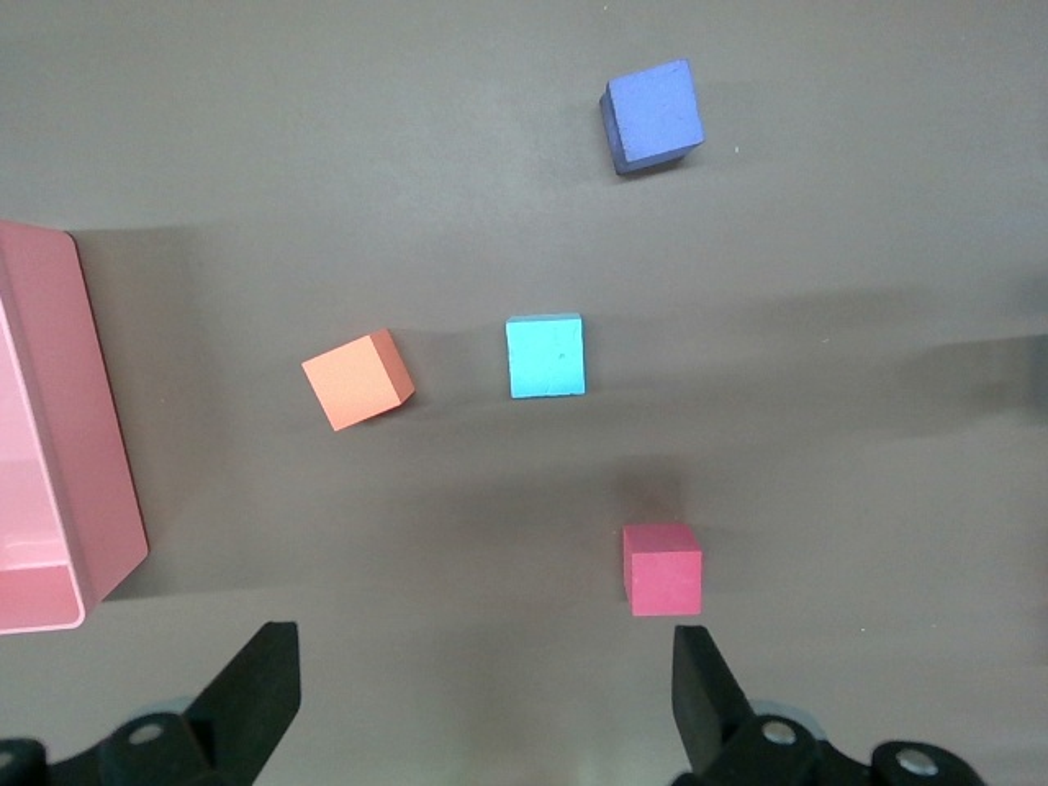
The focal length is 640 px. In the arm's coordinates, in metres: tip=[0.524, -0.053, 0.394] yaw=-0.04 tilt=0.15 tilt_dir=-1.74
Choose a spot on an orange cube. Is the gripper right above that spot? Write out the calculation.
Orange cube: pixel (362, 380)
Spot straight below the gripper: (524, 376)
Offset right in the picture ~ -0.127 m
Offset up in the picture ~ -0.001 m
Picture right, in the arm's axes = (cos(yaw), sin(yaw)) = (cos(-0.04), sin(-0.04)) = (0.999, -0.040)
Picture up, in the arm's axes = (-sin(yaw), cos(yaw)) = (0.040, 0.999)
Move = offset right * picture right + offset up * picture up = -0.127 * (0.999, -0.040) + (-0.001) * (0.040, 0.999) = (-0.127, 0.004) m
Goal = tip + move = (0.524, -0.053) + (-0.127, 0.004) = (0.397, -0.049) m
Distance to move = sqrt((-0.127)**2 + 0.004**2) = 0.127 m
Lined up (within 0.02 m)? 0.127 >= 0.02, so no
